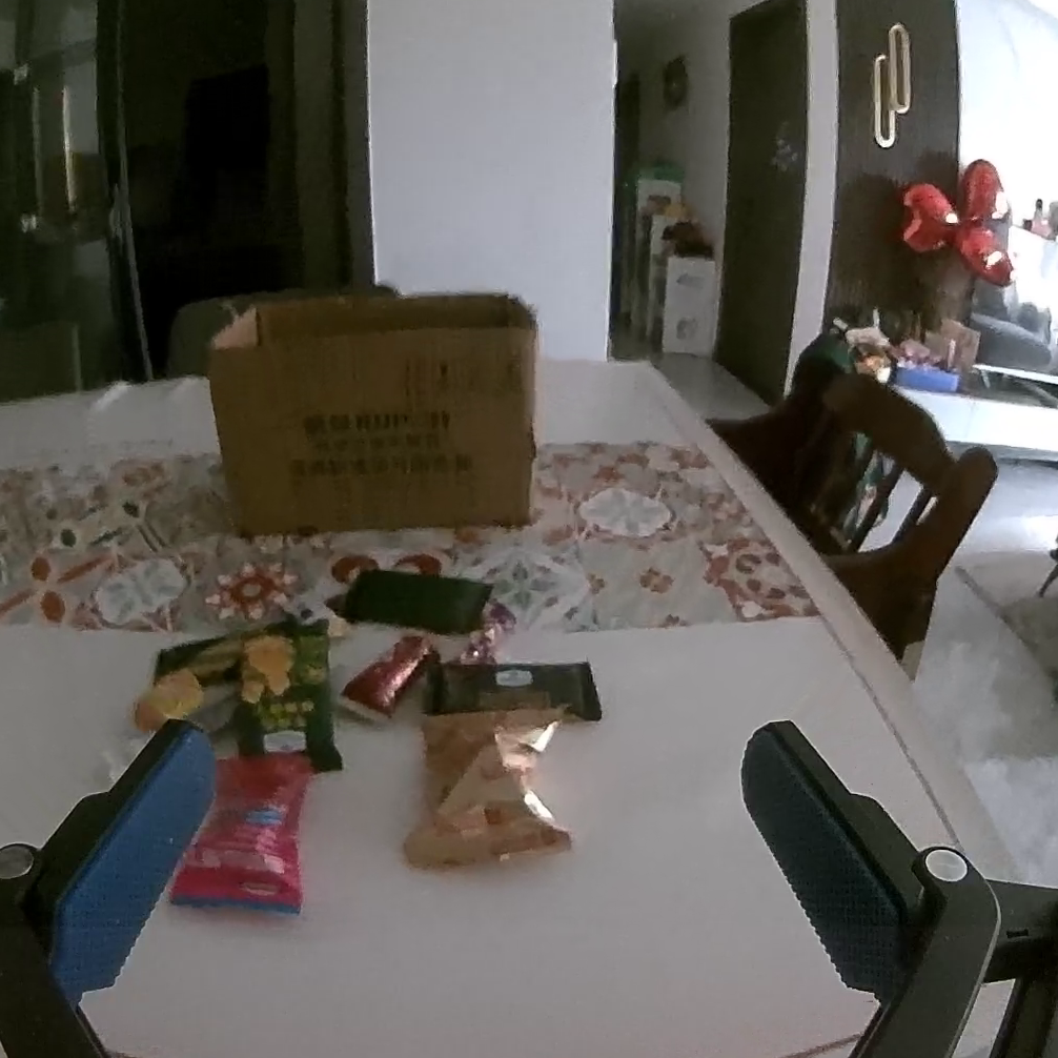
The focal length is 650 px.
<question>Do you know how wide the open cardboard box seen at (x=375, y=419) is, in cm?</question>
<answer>22.9 cm.</answer>
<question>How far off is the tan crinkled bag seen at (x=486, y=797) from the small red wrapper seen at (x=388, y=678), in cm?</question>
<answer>9.9 cm.</answer>
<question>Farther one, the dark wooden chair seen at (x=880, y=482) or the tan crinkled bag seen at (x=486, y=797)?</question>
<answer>The dark wooden chair.</answer>
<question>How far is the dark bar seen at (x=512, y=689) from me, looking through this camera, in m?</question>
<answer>0.328 m.</answer>
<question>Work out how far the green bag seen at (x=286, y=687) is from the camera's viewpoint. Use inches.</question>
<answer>12.3 in.</answer>
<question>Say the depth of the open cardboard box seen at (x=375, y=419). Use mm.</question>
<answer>440 mm.</answer>
